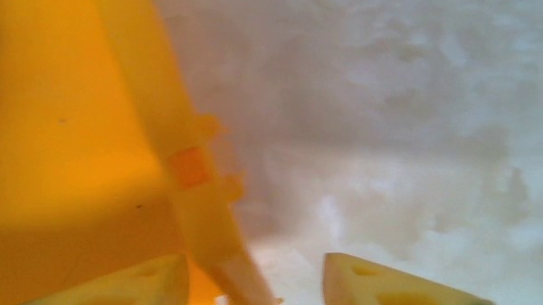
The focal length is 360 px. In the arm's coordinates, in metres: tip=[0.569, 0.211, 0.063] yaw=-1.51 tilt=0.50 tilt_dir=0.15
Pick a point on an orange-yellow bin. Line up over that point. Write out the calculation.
Orange-yellow bin: at (72, 142)
Going straight down, the gripper lands at: (260, 230)
Gap right in the picture ~ -0.075 m
Gap up in the picture ~ 0.035 m
Picture right, in the arm's axes = (cos(yaw), sin(yaw)) = (cos(-1.51), sin(-1.51)) = (0.061, -0.998)
Picture up, in the arm's axes = (-sin(yaw), cos(yaw)) = (0.998, 0.061)
Move = gap right * picture right + gap up * picture up = -0.075 * (0.061, -0.998) + 0.035 * (0.998, 0.061) = (0.030, 0.077) m
New position = tip + move = (0.569, 0.211) + (0.030, 0.077) = (0.599, 0.288) m
Length of the move = sqrt(0.030**2 + 0.077**2) = 0.083 m
Lined up already (within 0.02 m)? 0.083 >= 0.02, so no
